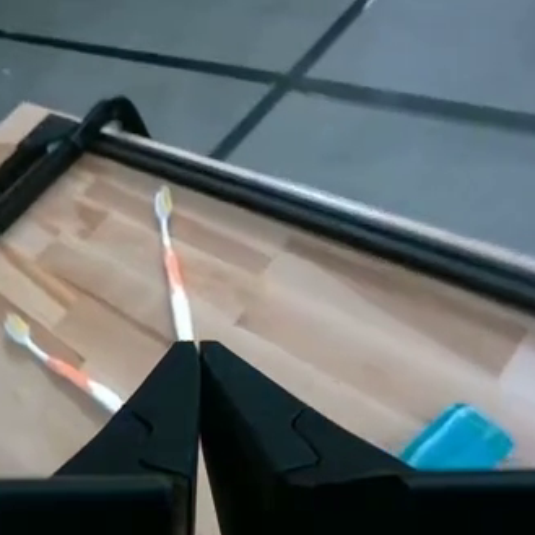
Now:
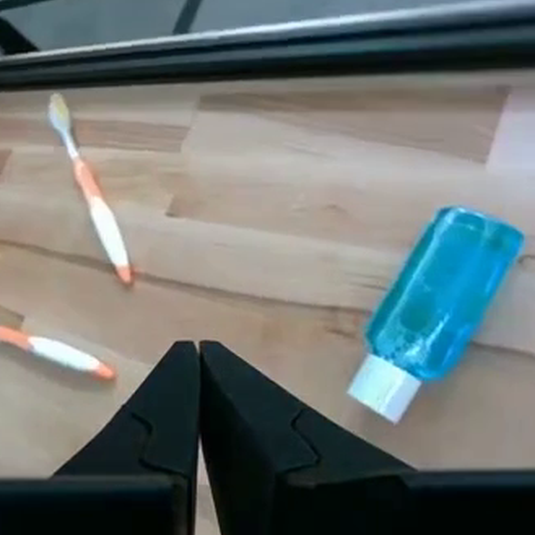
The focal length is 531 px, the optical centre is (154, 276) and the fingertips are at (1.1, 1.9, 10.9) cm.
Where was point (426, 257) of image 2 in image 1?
[439, 433]
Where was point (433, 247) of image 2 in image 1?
[446, 428]
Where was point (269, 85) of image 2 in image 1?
[344, 253]
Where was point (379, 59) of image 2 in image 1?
[439, 270]
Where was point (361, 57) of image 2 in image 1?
[426, 264]
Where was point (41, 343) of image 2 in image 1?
[99, 390]
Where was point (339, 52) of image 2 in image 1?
[408, 252]
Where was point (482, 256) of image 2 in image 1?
[481, 447]
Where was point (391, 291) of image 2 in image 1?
[408, 450]
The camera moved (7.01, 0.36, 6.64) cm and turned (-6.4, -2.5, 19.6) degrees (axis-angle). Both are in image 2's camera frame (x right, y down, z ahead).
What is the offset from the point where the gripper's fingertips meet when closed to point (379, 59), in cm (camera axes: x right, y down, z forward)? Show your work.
Match in image 1: (439, 270)
Lens distortion: small
Without the rotation = (439, 270) rotated by (6.4, 2.5, -19.6) degrees = (445, 107)
Disparity in x = 445 - 379 = 66 px
Pixels from centre = 445 - 154 = 291 px
Depth = (focal length * move right - pixels from centre * move ahead) / disparity = (531 * 7.01 - 291 * 6.64) / 66 = (3722.31 - 1932.24) / 66 = 1790.07 / 66 = 27.1 cm
Right of the camera ≈ 11.6 cm
Down from the camera ≈ -11.2 cm
Offset = (right, down, depth) - fingertips = (11.6, -11.2, 27.1) - (1.1, 1.9, 10.9) = (10.5, -13.1, 16.2) cm
Between the fingers? no
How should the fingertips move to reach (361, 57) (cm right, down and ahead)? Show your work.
Match in image 1: (426, 264)
Lens distortion: small
Without the rotation = (426, 264) rotated by (6.4, 2.5, -19.6) degrees = (430, 105)
Disparity in x = 430 - 361 = 69 px
Pixels from centre = 430 - 154 = 276 px
Depth = (focal length * move right - pixels from centre * move ahead) / disparity = (531 * 7.01 - 276 * 6.64) / 69 = (3722.31 - 1832.64) / 69 = 1889.67 / 69 = 27.4 cm
Right of the camera ≈ 10.8 cm
Down from the camera ≈ -11.4 cm
Offset = (right, down, depth) - fingertips = (10.8, -11.4, 27.4) - (1.1, 1.9, 10.9) = (9.7, -13.3, 16.5) cm
Between the fingers? no
